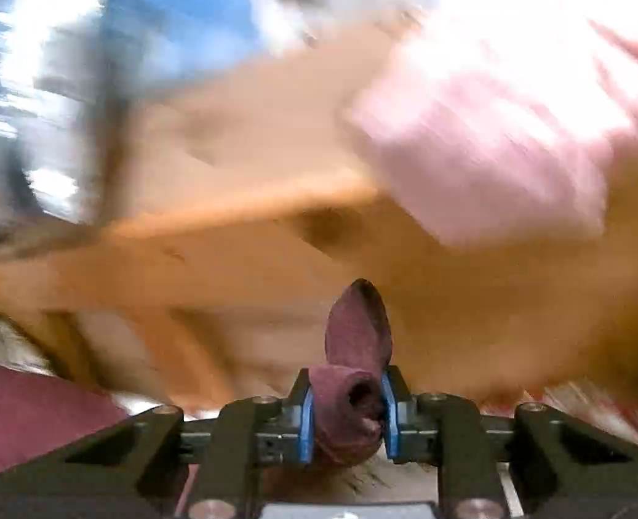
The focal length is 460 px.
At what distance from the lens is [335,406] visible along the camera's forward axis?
0.373ft

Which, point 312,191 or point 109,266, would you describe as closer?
point 312,191

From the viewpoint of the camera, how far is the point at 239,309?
265 mm

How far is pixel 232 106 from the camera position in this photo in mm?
217

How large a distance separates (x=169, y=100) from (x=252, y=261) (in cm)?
10.7

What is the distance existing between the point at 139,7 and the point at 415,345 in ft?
0.776

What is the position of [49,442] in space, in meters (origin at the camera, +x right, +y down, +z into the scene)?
(-0.206, 0.135, 0.281)

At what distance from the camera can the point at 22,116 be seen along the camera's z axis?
14.9 centimetres

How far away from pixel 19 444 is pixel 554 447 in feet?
1.199

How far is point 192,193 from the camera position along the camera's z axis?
9.25 inches

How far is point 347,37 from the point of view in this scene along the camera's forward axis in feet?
0.572

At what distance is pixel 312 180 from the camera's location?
0.638ft

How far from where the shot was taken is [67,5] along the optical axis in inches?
6.55

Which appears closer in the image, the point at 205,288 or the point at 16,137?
the point at 16,137

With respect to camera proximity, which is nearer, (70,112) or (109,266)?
(70,112)

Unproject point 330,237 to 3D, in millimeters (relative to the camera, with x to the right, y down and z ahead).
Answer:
(4, -9, 182)

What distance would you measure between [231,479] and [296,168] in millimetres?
156

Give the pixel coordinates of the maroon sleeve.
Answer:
(351, 406)

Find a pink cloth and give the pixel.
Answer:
(539, 101)
